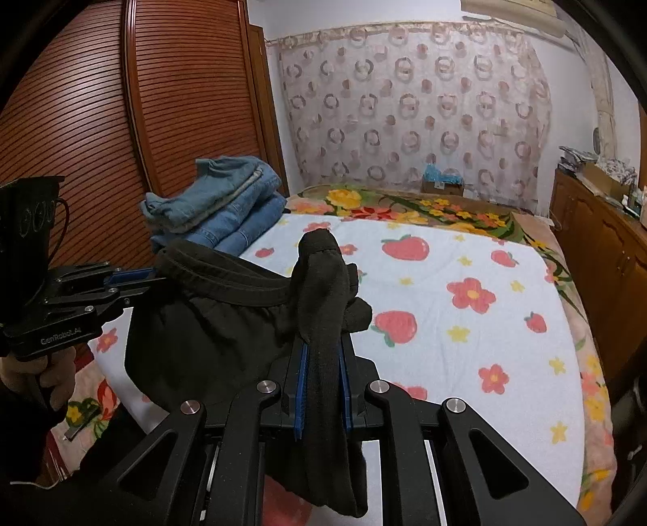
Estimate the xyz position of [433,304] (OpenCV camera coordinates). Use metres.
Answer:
(0.134, 0.030, 0.279)

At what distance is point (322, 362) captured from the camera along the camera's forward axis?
0.094 meters

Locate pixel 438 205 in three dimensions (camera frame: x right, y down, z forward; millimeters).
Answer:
(611, -374, 1170)

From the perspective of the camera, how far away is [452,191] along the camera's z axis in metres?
1.568

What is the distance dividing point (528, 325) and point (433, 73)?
6.452 feet

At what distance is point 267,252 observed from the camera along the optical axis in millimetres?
425

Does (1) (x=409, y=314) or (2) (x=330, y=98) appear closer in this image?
(1) (x=409, y=314)

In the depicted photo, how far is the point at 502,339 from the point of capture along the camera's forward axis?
21.8 centimetres

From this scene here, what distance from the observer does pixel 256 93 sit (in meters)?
1.036

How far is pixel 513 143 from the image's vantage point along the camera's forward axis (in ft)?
4.169

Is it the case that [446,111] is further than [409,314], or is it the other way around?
[446,111]

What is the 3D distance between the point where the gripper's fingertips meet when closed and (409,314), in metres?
0.176

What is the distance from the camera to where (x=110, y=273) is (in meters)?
0.174

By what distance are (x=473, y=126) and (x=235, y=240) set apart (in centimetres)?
192.5

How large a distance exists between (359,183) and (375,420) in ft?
7.291

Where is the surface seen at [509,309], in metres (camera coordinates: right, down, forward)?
(0.233, 0.038, 0.247)

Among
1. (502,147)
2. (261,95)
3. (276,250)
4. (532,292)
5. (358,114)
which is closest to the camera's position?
(532,292)

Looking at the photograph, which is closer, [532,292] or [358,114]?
[532,292]

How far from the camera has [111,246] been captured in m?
0.636

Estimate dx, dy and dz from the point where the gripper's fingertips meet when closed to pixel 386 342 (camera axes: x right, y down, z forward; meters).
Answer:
(0.067, 0.028, 0.119)

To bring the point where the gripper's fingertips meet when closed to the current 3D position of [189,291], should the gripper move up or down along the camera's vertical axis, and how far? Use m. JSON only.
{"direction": "up", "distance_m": 0.028}

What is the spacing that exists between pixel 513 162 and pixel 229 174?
6.521 ft

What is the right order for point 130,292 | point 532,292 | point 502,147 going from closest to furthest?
point 130,292
point 532,292
point 502,147

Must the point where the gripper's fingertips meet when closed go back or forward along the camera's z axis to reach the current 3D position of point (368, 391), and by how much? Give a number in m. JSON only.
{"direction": "back", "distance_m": 0.055}

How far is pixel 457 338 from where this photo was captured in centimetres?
23.4

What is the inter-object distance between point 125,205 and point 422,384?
94.6 centimetres

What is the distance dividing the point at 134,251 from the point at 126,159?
0.330 metres
